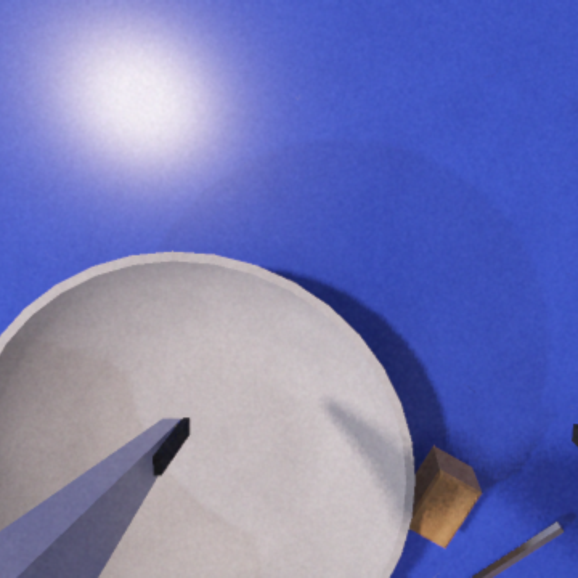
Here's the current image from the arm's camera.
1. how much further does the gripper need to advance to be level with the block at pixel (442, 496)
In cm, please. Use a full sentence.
The fingertips would come level with the block at pixel (442, 496) after a forward move of 5.4 cm.
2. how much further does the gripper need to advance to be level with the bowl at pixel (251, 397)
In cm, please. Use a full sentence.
The fingertips would come level with the bowl at pixel (251, 397) after a forward move of 7.6 cm.
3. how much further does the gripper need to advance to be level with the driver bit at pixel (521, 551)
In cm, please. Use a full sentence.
The fingertips would come level with the driver bit at pixel (521, 551) after a forward move of 7.1 cm.
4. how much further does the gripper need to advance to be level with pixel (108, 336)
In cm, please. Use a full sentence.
The fingertips would come level with pixel (108, 336) after a forward move of 7.0 cm.
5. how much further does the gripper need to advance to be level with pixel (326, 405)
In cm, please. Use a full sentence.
The fingertips would come level with pixel (326, 405) after a forward move of 7.1 cm.
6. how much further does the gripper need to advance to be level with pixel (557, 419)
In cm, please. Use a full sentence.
The fingertips would come level with pixel (557, 419) after a forward move of 7.5 cm.
